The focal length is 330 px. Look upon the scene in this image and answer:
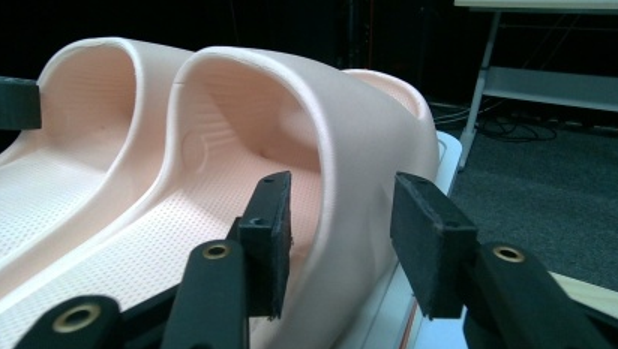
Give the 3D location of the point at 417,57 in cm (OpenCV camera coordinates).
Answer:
(47.5, -51.0, 141.3)

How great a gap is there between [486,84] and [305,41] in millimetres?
951

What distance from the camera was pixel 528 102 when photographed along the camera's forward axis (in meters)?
1.875

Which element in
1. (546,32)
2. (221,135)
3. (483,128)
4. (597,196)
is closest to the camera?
(221,135)

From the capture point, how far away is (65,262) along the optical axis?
0.112 metres

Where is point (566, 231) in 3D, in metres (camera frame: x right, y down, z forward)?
(0.990, 0.219, 1.240)

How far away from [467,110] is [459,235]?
2.175m

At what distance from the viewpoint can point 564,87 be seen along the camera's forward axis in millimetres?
1505

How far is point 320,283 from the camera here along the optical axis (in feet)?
0.289

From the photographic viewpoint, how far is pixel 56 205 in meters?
0.140

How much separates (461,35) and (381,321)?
1.992 metres

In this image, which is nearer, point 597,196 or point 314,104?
point 314,104

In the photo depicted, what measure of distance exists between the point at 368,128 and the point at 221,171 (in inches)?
3.31

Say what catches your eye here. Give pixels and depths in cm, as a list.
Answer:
- pink slipper (353, 196): 9.3 cm

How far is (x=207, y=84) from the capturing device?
138 mm

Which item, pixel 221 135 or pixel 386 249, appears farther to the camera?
pixel 221 135

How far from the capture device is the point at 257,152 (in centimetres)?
17.8

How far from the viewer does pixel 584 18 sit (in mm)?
1412
